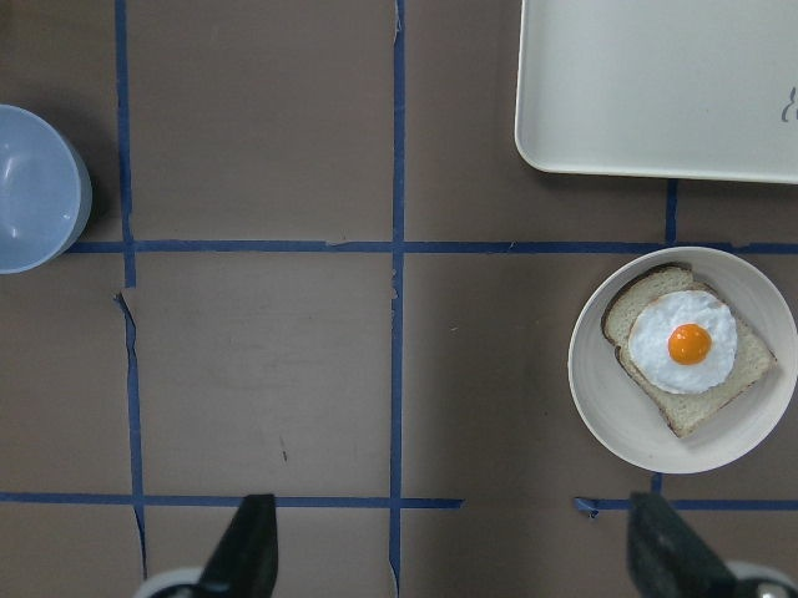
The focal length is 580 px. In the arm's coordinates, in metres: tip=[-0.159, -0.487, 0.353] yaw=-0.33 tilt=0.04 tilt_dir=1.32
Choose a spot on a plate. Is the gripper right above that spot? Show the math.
Plate: at (599, 412)
Where the gripper would land: (421, 335)
Gap right in the picture ≈ 0.156 m
Gap up in the picture ≈ -0.071 m
Picture right, in the arm's axes = (cos(yaw), sin(yaw)) = (cos(-0.33), sin(-0.33)) = (0.946, -0.324)
Picture up, in the arm's axes = (-sin(yaw), cos(yaw)) = (0.324, 0.946)
Move = gap right × picture right + gap up × picture up = 0.156 × (0.946, -0.324) + (-0.071) × (0.324, 0.946) = (0.125, -0.118) m
Goal = tip + move = (-0.159, -0.487) + (0.125, -0.118) = (-0.034, -0.605) m
Distance to move = √(0.125² + (-0.118)²) = 0.172 m
Lined up (within 0.02 m)? 0.172 ≥ 0.02, so no
